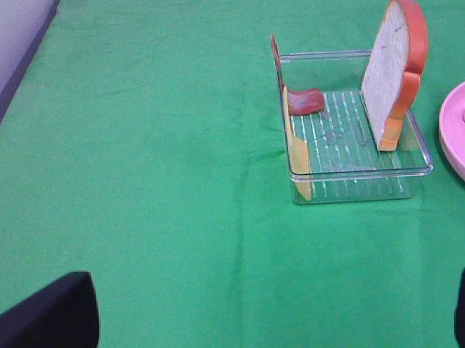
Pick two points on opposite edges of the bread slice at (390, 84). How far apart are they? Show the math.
Actual size ≈ 13.8 cm
Endpoints: (374, 135), (416, 3)
Size in pixels = √((416 - 374)² + (135 - 3)²) = 139 px
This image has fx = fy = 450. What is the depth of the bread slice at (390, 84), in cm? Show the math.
Distance from the camera = focal length · actual size / size in pixels = 450 · 13.8 / 139 = 44.7 cm
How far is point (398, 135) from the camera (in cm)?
46.9
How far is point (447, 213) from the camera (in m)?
0.44
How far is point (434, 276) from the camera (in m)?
0.40
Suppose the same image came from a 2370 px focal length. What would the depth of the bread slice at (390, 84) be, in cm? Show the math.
Distance from the camera = focal length · actual size / size in pixels = 2370 · 13.8 / 139 = 235.3 cm
